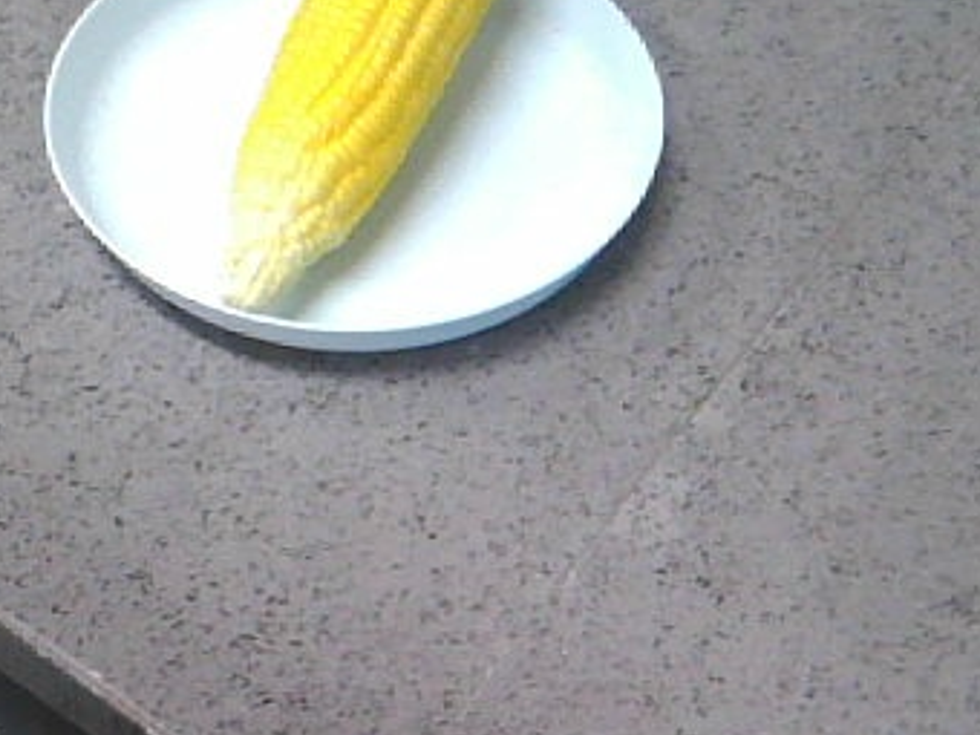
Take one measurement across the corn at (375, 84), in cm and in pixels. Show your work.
Actual span ≈ 4.6 cm
Endpoints: (286, 37), (432, 114)
Span in pixels = √((432 - 286)² + (114 - 37)²) = 165 px
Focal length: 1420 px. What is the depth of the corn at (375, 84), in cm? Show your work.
Distance from the camera = focal length · actual span / span in pixels = 1420 · 4.6 / 165 = 39.6 cm
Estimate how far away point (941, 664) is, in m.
0.350
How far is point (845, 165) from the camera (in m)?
0.446
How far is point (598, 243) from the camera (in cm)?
39.6
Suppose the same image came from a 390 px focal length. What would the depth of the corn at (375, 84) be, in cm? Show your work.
Distance from the camera = focal length · actual span / span in pixels = 390 · 4.6 / 165 = 10.9 cm
